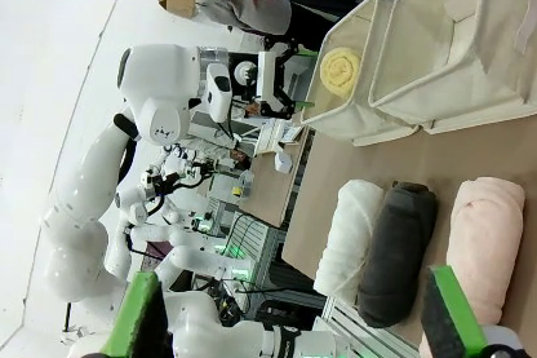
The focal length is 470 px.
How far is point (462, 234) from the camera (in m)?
0.479
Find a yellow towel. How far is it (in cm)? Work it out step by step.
Pixel: (341, 62)
Edges: (330, 91), (348, 48)
Apparent span = √((348 − 330)² + (91 − 48)²) = 47 px
Real span ≈ 8.1 cm
Distance = focal length × real span ÷ apparent span = 470 × 8.1 ÷ 47 = 81.0 cm
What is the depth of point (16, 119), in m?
4.015
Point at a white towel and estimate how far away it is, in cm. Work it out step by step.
Pixel: (341, 264)
Edges: (333, 295), (364, 181)
Apparent span = √((364 − 333)² + (295 − 181)²) = 118 px
Real span ≈ 20.3 cm
Distance = focal length × real span ÷ apparent span = 470 × 20.3 ÷ 118 = 80.9 cm
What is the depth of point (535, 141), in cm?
50.9
